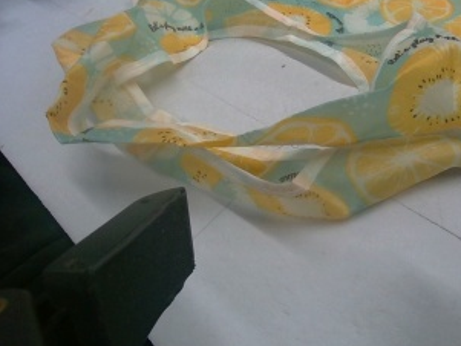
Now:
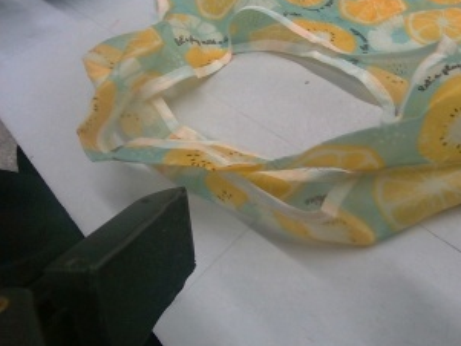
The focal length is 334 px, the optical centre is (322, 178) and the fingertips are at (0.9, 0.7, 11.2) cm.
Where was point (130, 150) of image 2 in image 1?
[101, 131]
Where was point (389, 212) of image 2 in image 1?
[363, 185]
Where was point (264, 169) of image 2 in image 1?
[235, 144]
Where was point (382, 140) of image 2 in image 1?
[351, 111]
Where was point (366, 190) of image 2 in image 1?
[340, 165]
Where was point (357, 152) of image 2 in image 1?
[328, 124]
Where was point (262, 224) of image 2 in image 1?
[238, 203]
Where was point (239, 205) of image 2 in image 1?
[214, 185]
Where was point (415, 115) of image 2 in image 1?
[384, 86]
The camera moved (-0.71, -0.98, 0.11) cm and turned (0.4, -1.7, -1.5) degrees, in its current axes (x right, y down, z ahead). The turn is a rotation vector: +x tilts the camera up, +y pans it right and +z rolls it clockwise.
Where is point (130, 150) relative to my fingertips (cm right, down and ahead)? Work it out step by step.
Match in image 1: (101, 131)
Lens distortion: small
With the camera's turn undone = (101, 131) rotated by (-0.4, 1.7, 1.5) degrees = (116, 129)
Disparity in y = 129 − 150 = -21 px
Pixels from centre = 129 − 178 = -49 px
Depth = (focal length × move down − pixels from centre × move ahead) ÷ disparity = (334 × (-0.98) − (-49) × 0.11) ÷ (-21) = (-327.32 − (-5.39)) ÷ (-21) = -321.93 ÷ (-21) = 15.3 cm
Right of the camera = (x − centre x) × depth ÷ focal length = (130 − 322) × 15.3 ÷ 334 = -8.8 cm
Down from the camera = (y − centre y) × depth ÷ focal length = (150 − 178) × 15.3 ÷ 334 = -1.3 cm
From the fingertips = (right, down, depth) − fingertips = (-8.8, -1.3, 15.3) − (0.9, 0.7, 11.2) = (-9.7, -2.0, 4.1) cm
Would the fingertips close on that exact spot? no
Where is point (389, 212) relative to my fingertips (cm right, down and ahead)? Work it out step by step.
Match in image 1: (363, 185)
Lens distortion: small
With the camera's turn undone = (363, 185) rotated by (-0.4, 1.7, 1.5) degrees = (373, 189)
Disparity in y = 189 − 212 = -23 px
Pixels from centre = 189 − 178 = 11 px
Depth = (focal length × move down − pixels from centre × move ahead) ÷ disparity = (334 × (-0.98) − 11 × 0.11) ÷ (-23) = (-327.32 − 1.21) ÷ (-23) = -328.53 ÷ (-23) = 14.3 cm
Right of the camera = (x − centre x) × depth ÷ focal length = (389 − 322) × 14.3 ÷ 334 = 2.9 cm
Down from the camera = (y − centre y) × depth ÷ focal length = (212 − 178) × 14.3 ÷ 334 = 1.5 cm
From the fingertips = (right, down, depth) − fingertips = (2.9, 1.5, 14.3) − (0.9, 0.7, 11.2) = (2.0, 0.8, 3.1) cm
Would the fingertips close on that exact spot? no
